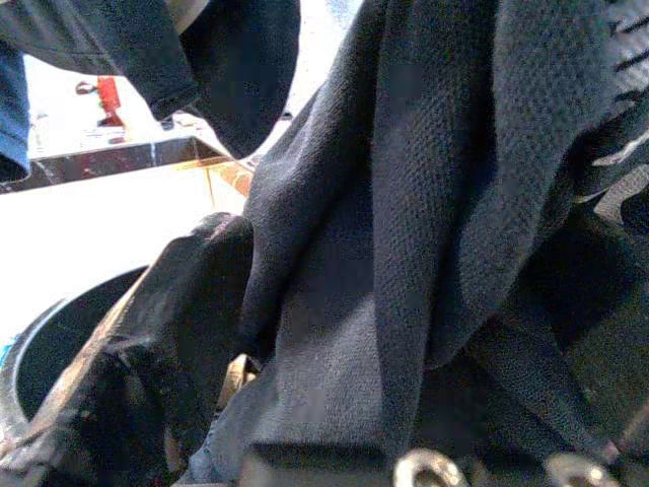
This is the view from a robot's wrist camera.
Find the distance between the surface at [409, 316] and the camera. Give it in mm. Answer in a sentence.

The distance between the camera and the surface at [409, 316] comes out to 69 mm.

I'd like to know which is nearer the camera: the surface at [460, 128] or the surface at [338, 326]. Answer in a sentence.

The nearer to the camera, of the surface at [460, 128] and the surface at [338, 326], is the surface at [460, 128].

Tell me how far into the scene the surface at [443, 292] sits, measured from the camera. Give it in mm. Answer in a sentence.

The distance between the camera and the surface at [443, 292] comes out to 70 mm.

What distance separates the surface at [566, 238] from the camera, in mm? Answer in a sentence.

The distance from the camera to the surface at [566, 238] is 84 mm.

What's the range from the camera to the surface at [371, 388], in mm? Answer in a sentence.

The distance between the lens and the surface at [371, 388] is 85 mm.

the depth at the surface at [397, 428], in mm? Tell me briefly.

The depth of the surface at [397, 428] is 81 mm.

